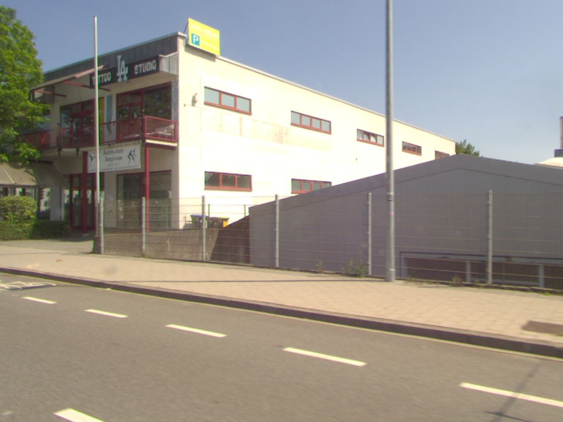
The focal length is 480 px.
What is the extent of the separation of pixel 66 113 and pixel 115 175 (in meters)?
6.19

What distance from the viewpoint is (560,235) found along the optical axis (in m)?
11.6

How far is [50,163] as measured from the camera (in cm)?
2637

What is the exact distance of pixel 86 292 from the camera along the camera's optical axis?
9.43 meters

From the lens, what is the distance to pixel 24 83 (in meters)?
25.2

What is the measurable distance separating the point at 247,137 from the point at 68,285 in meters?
16.6

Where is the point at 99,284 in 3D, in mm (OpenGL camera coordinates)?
(-3670, -1441, -10422)

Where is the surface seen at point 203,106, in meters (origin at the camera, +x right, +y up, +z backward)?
(-3.67, 4.82, -23.61)

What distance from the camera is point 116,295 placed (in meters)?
9.20

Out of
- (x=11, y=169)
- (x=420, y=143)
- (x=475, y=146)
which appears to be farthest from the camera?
(x=475, y=146)

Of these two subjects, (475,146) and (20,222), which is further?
(475,146)

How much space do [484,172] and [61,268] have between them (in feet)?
36.9

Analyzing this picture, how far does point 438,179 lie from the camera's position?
13831 millimetres

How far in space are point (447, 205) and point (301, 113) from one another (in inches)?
685

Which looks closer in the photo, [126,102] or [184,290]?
[184,290]

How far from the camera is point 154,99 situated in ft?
91.2

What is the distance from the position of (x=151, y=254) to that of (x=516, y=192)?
35.6ft

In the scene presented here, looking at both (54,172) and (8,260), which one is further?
(54,172)

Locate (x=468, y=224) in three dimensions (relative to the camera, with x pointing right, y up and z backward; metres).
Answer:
(5.42, -0.38, -13.22)

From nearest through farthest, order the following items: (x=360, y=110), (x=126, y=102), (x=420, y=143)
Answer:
(x=126, y=102)
(x=360, y=110)
(x=420, y=143)

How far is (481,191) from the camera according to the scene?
1301 centimetres

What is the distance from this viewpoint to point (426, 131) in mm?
44786

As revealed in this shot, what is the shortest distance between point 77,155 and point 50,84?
12.4 feet
